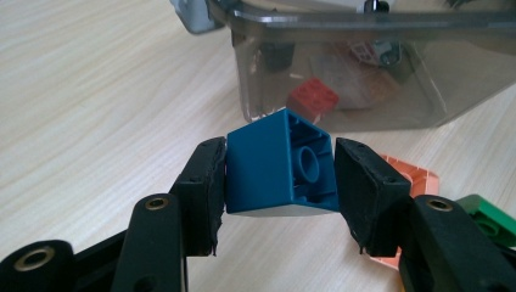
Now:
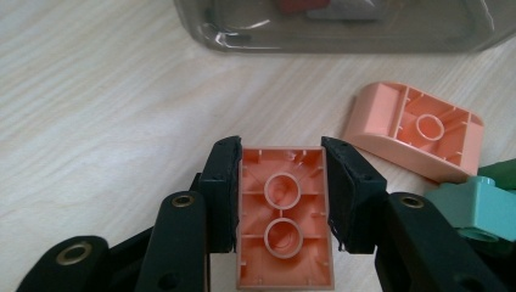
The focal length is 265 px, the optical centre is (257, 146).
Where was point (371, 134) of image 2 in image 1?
hidden
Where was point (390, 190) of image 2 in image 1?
hidden
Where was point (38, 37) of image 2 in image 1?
[155, 128]
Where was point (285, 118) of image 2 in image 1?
hidden
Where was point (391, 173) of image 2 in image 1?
hidden
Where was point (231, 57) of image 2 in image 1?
hidden
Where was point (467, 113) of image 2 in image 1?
[426, 171]
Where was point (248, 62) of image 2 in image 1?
hidden
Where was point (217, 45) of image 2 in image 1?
hidden
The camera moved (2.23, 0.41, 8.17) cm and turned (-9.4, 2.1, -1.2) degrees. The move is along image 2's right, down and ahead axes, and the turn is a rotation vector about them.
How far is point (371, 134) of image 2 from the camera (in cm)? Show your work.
Same point in image 1: hidden, so can't triangulate
Depth ≈ 12.1 cm
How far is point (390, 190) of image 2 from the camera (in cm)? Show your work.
Same point in image 1: hidden, so can't triangulate
Depth ≈ 13.3 cm
